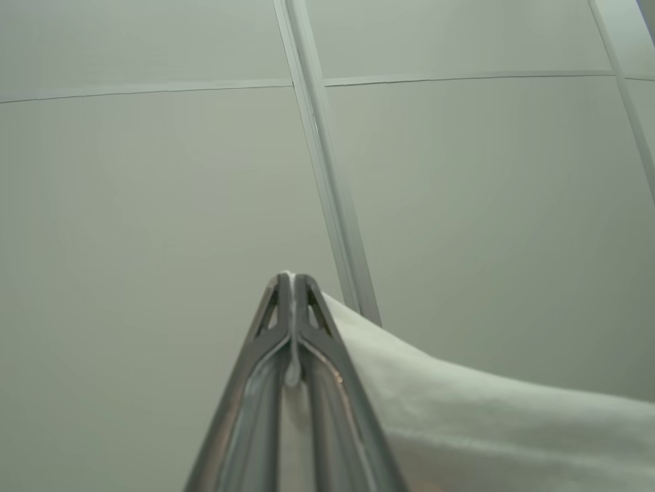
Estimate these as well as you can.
Not the pixel distance, the real one: how far is pixel [74, 395] from pixel [368, 165]?
1: 17 centimeters
2: 35 centimeters
3: 70 centimeters
=> 3: 70 centimeters
Not the pixel distance, the real one: how far is pixel [321, 173] from pixel [280, 221]?
1: 14 centimeters
2: 21 centimeters
=> 1: 14 centimeters
Not the pixel distance, the real one: how far is pixel [190, 142] from pixel [75, 355]?
1: 22 centimeters
2: 12 centimeters
3: 81 centimeters
4: 42 centimeters
=> 4: 42 centimeters
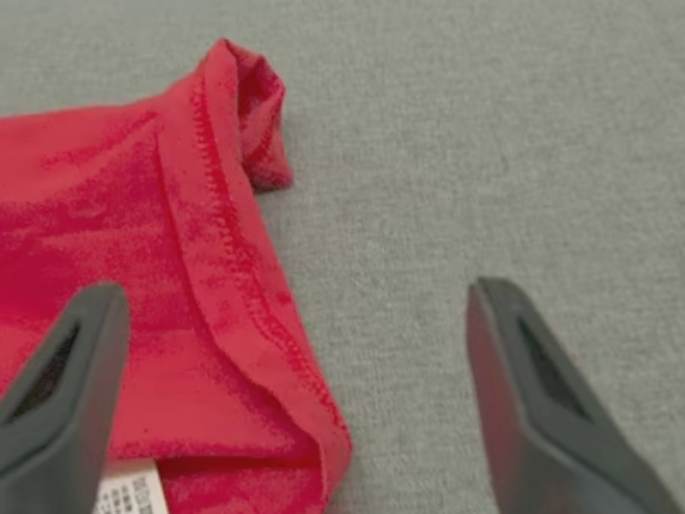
Not the pixel distance, the real one: how far is pixel [655, 335] from pixel [373, 178]?
1: 9 centimeters
2: 4 centimeters
3: 14 centimeters
4: 6 centimeters
=> 1: 9 centimeters
Not the pixel distance, the real one: how far is pixel [176, 53] from pixel [89, 207]?
1: 13 centimeters
2: 27 centimeters
=> 1: 13 centimeters
Not the pixel distance, the real one: how far is pixel [2, 151] from pixel [371, 36]?
1: 10 centimeters
2: 15 centimeters
3: 22 centimeters
4: 7 centimeters
=> 2: 15 centimeters
